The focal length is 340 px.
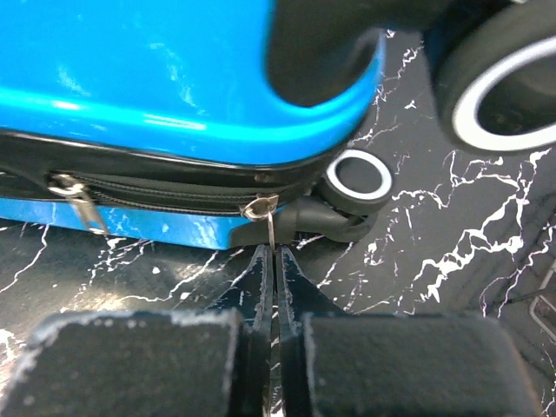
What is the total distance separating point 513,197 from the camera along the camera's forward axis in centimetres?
31.2

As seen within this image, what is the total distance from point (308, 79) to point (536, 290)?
0.948 feet

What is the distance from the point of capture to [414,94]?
34.8 centimetres

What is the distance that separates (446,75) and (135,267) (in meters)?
0.216

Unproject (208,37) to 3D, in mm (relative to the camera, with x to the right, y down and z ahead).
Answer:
(-17, -42, 81)

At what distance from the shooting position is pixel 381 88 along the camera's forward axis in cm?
34.4

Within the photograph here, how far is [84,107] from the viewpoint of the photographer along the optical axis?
103mm

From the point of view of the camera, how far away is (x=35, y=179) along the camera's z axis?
12.6 centimetres

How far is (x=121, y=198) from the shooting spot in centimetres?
13.9

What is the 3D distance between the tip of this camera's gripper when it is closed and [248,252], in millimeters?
105

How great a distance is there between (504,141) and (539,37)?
0.135 ft

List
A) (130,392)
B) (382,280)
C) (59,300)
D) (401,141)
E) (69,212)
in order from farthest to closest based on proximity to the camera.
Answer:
1. (401,141)
2. (382,280)
3. (59,300)
4. (69,212)
5. (130,392)

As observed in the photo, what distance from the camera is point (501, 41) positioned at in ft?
0.281

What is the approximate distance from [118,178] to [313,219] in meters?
0.130

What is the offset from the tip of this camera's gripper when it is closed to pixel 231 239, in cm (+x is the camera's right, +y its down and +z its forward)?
(-2.9, -0.3, 5.9)

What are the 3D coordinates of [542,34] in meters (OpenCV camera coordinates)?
(0.063, -0.043, 0.082)

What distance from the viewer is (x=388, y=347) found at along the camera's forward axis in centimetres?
3.2

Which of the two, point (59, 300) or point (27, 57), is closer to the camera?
point (27, 57)

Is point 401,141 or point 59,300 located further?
point 401,141

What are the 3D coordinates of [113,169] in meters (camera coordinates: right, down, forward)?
(-0.061, -0.015, 0.122)

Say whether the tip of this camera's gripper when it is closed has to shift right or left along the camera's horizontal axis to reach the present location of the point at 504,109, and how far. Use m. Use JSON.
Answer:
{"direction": "right", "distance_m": 0.070}

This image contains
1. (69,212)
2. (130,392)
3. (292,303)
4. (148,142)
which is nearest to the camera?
(130,392)

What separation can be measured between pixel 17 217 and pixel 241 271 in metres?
0.146

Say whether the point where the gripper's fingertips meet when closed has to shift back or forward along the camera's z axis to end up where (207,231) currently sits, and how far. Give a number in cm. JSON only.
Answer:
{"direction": "forward", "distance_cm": 5.0}

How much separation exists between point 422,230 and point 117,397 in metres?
0.285

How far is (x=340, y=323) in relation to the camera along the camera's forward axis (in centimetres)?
3.8

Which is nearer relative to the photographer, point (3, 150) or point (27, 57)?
point (27, 57)
